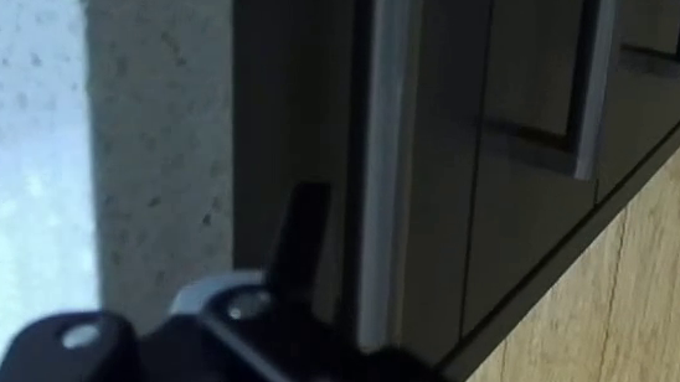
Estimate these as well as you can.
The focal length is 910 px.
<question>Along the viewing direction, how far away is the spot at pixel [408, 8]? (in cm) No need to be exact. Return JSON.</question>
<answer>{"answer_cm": 20}</answer>
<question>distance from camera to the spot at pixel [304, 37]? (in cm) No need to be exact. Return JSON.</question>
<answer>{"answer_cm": 22}</answer>
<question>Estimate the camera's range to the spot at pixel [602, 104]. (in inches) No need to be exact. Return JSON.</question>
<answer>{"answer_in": 14}</answer>
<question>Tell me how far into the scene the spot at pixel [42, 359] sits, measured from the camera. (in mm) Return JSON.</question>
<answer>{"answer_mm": 107}</answer>
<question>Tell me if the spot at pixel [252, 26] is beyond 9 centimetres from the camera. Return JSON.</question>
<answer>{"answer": true}</answer>
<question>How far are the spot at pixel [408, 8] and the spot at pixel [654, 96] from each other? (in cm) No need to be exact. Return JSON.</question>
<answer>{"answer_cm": 38}</answer>
